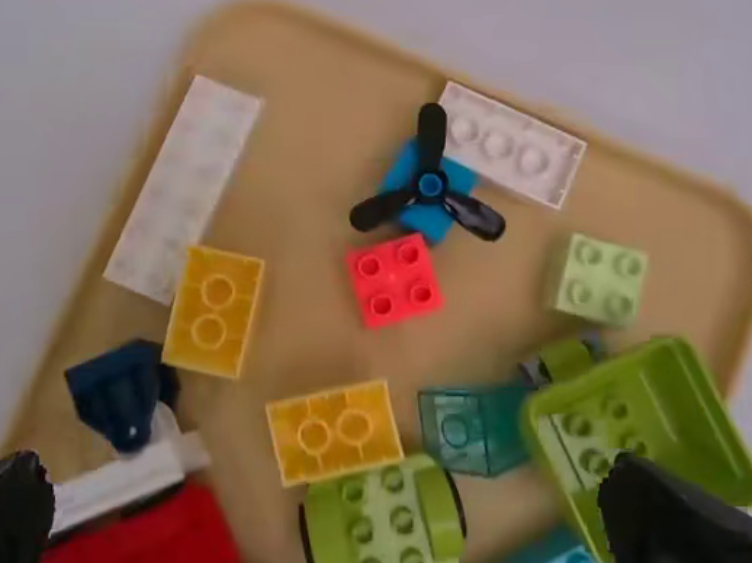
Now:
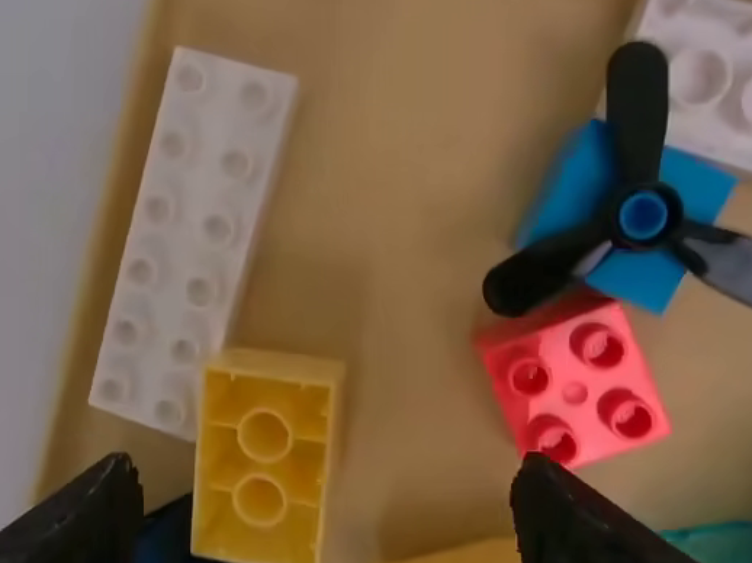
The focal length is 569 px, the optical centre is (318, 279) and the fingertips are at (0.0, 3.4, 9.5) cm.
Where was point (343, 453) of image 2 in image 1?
[261, 325]
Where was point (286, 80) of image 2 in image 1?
[257, 101]
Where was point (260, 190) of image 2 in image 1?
[235, 156]
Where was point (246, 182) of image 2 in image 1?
[227, 150]
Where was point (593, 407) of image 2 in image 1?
[401, 285]
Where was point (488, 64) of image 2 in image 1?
[366, 110]
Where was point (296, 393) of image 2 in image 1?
[241, 266]
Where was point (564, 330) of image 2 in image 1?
[389, 244]
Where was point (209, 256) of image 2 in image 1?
[198, 188]
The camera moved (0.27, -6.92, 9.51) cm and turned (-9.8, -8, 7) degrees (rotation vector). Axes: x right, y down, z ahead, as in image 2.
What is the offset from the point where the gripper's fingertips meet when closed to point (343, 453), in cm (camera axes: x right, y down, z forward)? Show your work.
In image 1: (261, 325)
Lens distortion: small
Corrected for the turn = (261, 325) rotated by (9.8, 8, -7) degrees = (341, 229)
Disparity in y = 229 - 453 = -224 px
Pixels from centre = 229 - 279 = -50 px
Depth = (focal length * move down - pixels from centre * move ahead) / disparity = (569 * (-6.92) - (-50) * 9.51) / (-224) = (-3937.48 - (-475.5)) / (-224) = -3461.98 / (-224) = 15.5 cm
Right of the camera = (x - centre x) * depth / focal length = (343 - 318) * 15.5 / 569 = 0.7 cm
Down from the camera = (y - centre y) * depth / focal length = (453 - 279) * 15.5 / 569 = 4.7 cm
From the fingertips = (right, down, depth) - fingertips = (0.7, 4.7, 15.5) - (0.0, 3.4, 9.5) = (0.7, 1.3, 6.0) cm
Between the fingers? no
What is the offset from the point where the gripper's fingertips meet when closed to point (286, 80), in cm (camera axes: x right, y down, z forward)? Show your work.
In image 1: (257, 101)
Lens distortion: small
Corrected for the turn = (257, 101) rotated by (9.8, 8, -7) degrees = (306, -6)
Disparity in y = -6 - 80 = -86 px
Pixels from centre = -6 - 279 = -285 px
Depth = (focal length * move down - pixels from centre * move ahead) / disparity = (569 * (-6.92) - (-285) * 9.51) / (-86) = (-3937.48 - (-2710.35)) / (-86) = -1227.13 / (-86) = 14.3 cm
Right of the camera = (x - centre x) * depth / focal length = (286 - 318) * 14.3 / 569 = -0.8 cm
Down from the camera = (y - centre y) * depth / focal length = (80 - 279) * 14.3 / 569 = -5.0 cm
From the fingertips = (right, down, depth) - fingertips = (-0.8, -5.0, 14.3) - (0.0, 3.4, 9.5) = (-0.8, -8.4, 4.8) cm
Between the fingers? no
